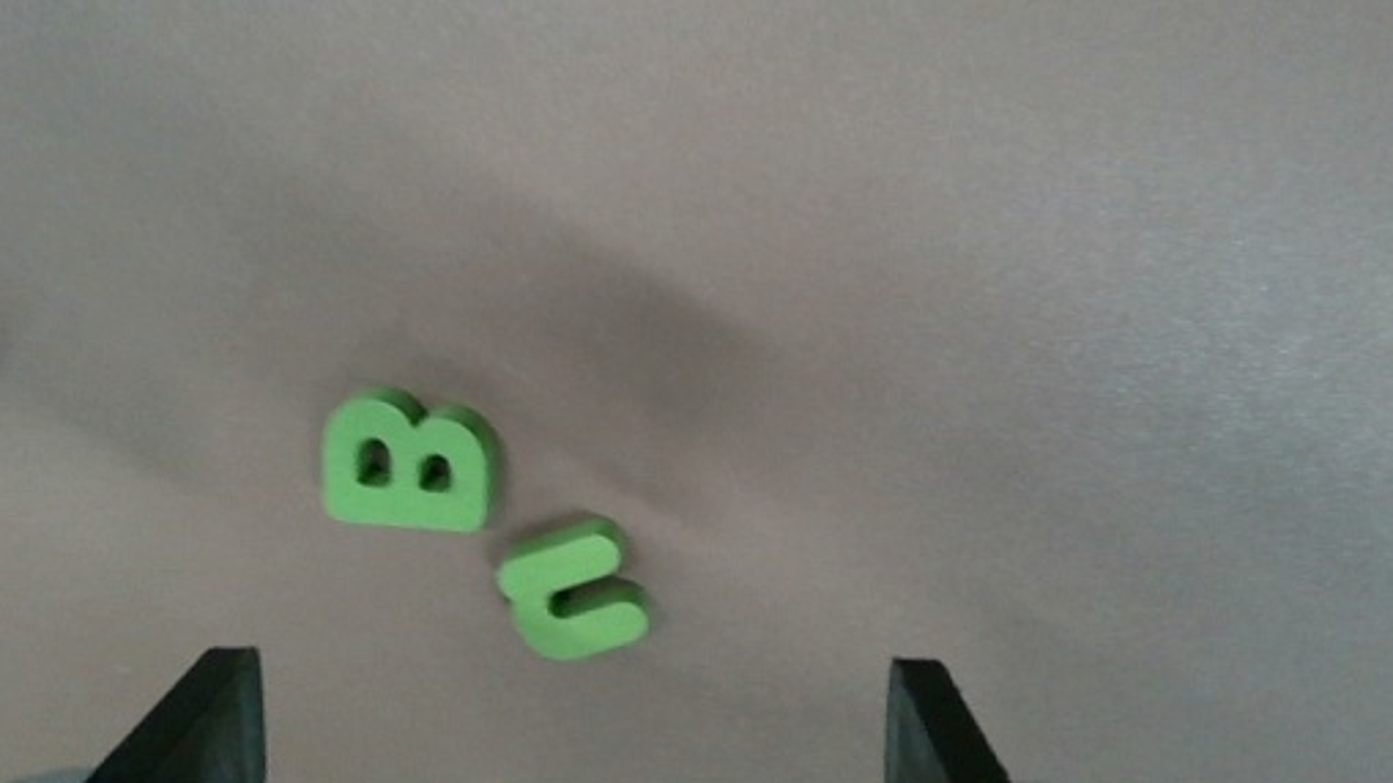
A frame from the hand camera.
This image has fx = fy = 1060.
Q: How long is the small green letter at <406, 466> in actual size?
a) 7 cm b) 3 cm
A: b
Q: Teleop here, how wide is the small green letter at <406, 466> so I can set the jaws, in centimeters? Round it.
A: 2 cm
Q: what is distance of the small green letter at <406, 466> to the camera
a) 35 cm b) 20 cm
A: b
